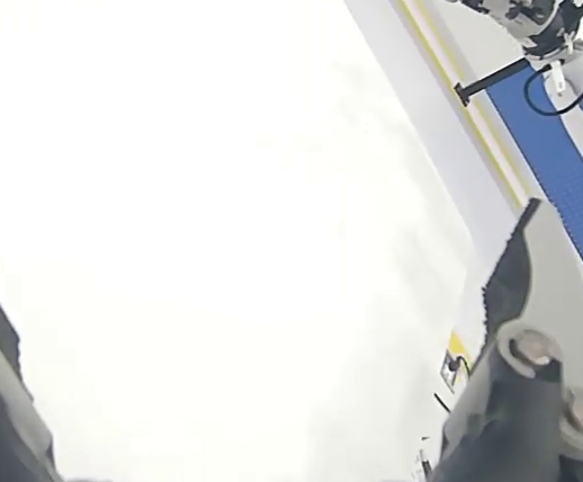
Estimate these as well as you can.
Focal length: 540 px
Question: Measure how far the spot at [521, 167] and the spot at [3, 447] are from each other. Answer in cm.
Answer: 367.8

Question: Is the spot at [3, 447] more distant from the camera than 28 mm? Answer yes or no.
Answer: yes

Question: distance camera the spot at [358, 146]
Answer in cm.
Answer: 74.7

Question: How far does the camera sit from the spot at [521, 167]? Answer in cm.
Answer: 340.9

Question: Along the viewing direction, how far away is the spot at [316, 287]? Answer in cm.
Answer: 57.1

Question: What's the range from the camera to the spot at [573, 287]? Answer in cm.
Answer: 10.8

